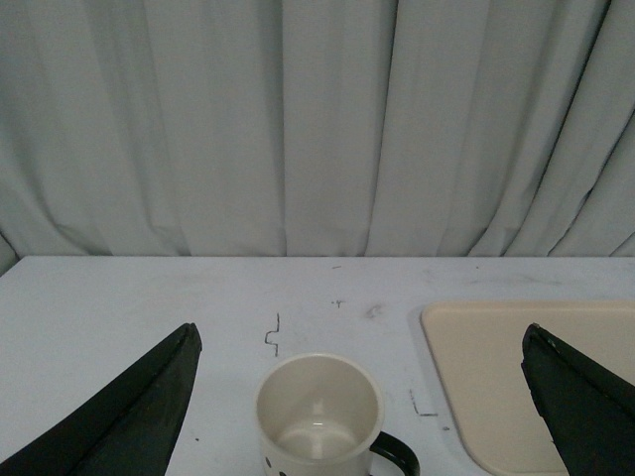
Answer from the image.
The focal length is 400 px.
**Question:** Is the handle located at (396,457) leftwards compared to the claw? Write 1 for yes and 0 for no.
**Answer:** 0

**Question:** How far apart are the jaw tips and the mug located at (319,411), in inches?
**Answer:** About 11 inches

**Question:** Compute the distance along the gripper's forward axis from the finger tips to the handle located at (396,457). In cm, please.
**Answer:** About 8 centimetres

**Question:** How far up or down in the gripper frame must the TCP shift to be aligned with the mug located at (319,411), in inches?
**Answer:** Down by 10 inches

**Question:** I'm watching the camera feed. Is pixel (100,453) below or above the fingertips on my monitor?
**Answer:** Below

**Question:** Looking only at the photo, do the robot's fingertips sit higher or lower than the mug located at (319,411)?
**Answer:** Higher

